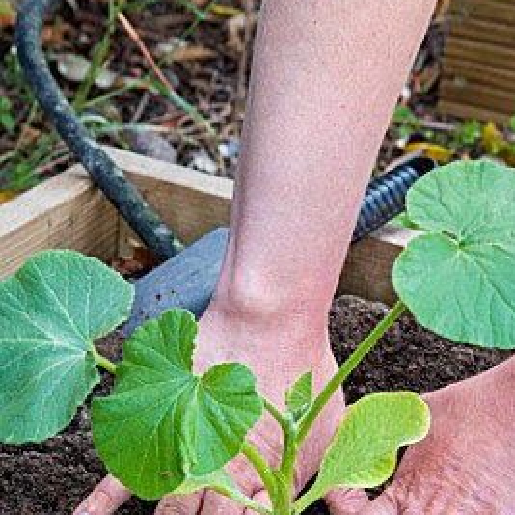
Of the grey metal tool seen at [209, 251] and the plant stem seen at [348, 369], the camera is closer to the plant stem.
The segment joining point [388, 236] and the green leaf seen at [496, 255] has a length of 41 centimetres.
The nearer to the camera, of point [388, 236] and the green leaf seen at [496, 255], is the green leaf seen at [496, 255].
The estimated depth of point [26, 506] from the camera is 141 centimetres.
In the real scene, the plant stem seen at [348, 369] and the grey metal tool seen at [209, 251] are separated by 32 centimetres, point to point.
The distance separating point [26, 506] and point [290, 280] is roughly 23 centimetres.
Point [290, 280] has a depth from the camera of 141 centimetres.
